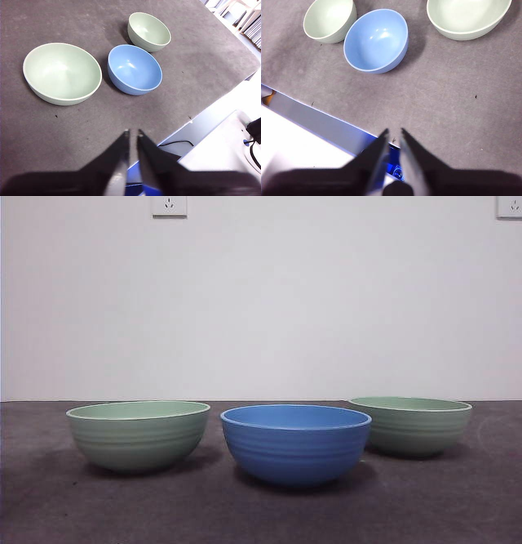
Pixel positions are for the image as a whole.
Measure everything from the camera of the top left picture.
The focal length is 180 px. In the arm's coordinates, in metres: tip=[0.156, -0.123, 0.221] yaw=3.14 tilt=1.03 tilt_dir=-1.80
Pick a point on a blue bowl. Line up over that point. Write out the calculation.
Blue bowl: pixel (134, 69)
Spot straight below the gripper: (84, 192)
Gap right in the picture ≈ 0.086 m
Gap up in the picture ≈ 0.297 m
Picture right, in the arm's axes = (cos(yaw), sin(yaw)) = (cos(3.14), sin(3.14)) = (-1.000, 0.002)
Picture up, in the arm's axes = (-sin(yaw), cos(yaw)) = (-0.002, -1.000)
Move = gap right × picture right + gap up × picture up = 0.086 × (-1.000, 0.002) + 0.297 × (-0.002, -1.000) = (-0.087, -0.297) m
New position = tip + move = (0.156, -0.123) + (-0.087, -0.297) = (0.069, -0.420) m
Distance to move = √((-0.087)² + (-0.297)²) = 0.309 m
Lined up before moving (within 0.02 m)? 0.309 ≥ 0.02, so no
